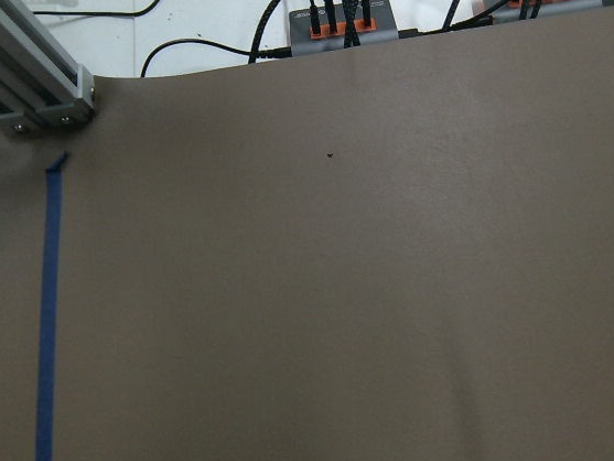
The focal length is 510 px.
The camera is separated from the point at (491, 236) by 30.5cm.
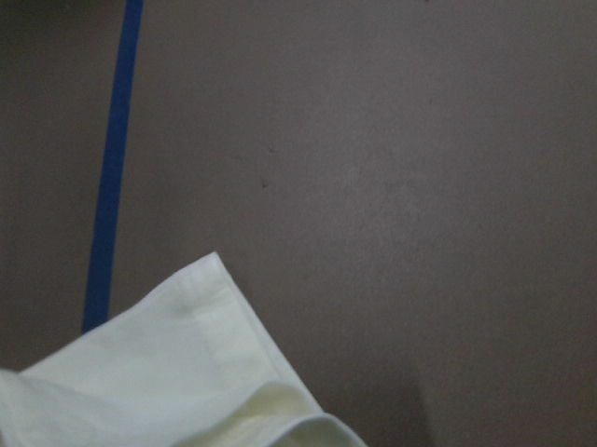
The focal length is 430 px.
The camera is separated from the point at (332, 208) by 21.3cm.
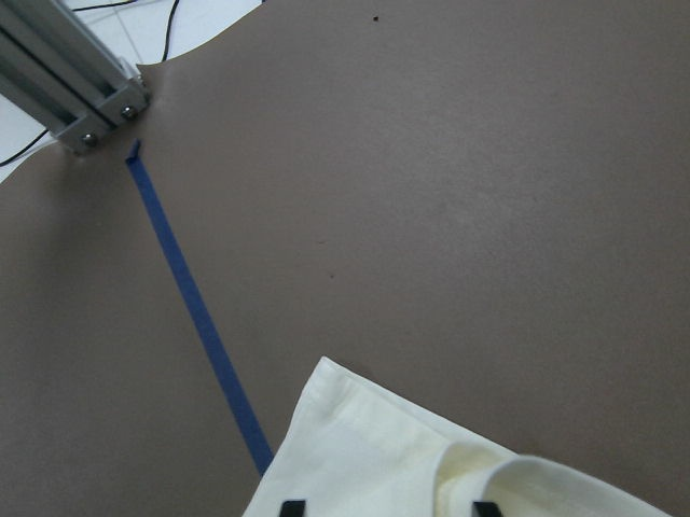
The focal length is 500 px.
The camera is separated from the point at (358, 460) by 22.2cm.
